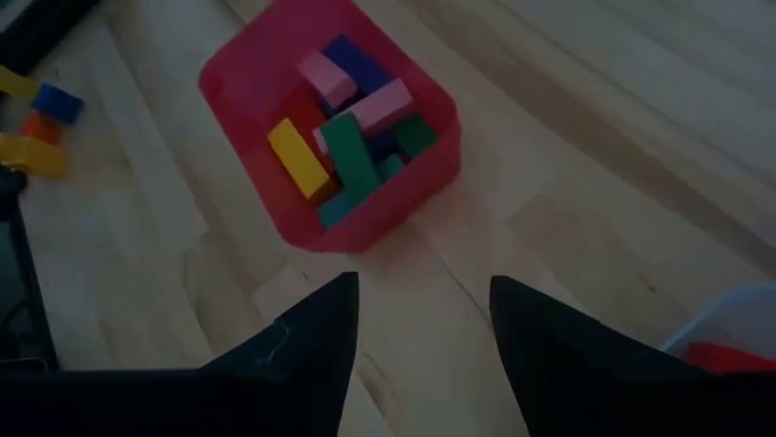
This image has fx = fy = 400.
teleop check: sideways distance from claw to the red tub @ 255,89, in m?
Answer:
Maybe 0.126 metres left.
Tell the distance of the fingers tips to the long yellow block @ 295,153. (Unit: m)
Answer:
About 0.230 metres straight-line.
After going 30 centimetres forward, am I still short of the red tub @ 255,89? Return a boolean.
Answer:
false
